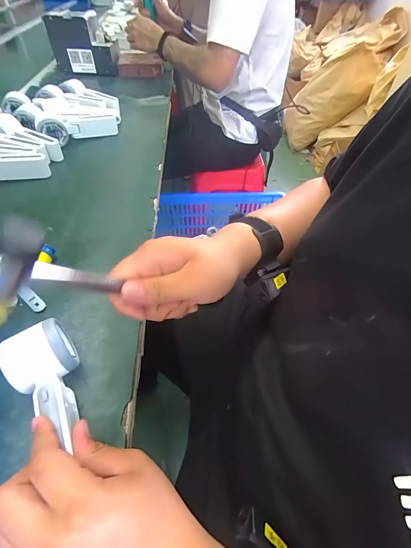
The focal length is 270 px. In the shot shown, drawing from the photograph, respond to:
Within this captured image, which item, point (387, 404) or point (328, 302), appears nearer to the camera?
point (387, 404)

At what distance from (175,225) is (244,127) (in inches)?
18.33

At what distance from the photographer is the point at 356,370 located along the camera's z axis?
0.657 ft

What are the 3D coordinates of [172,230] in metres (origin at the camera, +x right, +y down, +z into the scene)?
(-0.148, -0.192, 1.209)

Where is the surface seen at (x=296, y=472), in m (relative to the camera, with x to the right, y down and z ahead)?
(0.072, 0.157, 0.214)

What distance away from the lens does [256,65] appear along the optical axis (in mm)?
844

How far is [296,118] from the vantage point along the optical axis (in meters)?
1.903

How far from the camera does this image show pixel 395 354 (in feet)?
0.602

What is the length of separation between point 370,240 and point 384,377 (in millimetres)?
102

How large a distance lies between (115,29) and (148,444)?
1535 mm

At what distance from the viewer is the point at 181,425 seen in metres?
0.888

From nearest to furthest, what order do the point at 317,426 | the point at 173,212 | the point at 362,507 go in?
the point at 362,507
the point at 317,426
the point at 173,212

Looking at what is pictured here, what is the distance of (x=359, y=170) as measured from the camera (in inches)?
10.26

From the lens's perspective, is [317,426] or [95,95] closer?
[317,426]

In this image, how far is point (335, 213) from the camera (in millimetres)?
259

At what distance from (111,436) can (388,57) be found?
2.813 m

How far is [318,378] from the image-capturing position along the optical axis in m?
0.225

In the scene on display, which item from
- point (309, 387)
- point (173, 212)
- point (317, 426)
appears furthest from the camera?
point (173, 212)

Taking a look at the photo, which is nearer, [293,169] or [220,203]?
[220,203]

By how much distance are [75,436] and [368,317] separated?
0.253 metres

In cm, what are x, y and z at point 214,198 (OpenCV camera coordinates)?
(3.5, -29.5, 106.7)

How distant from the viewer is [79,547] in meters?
0.157

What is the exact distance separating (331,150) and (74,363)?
2.013 meters
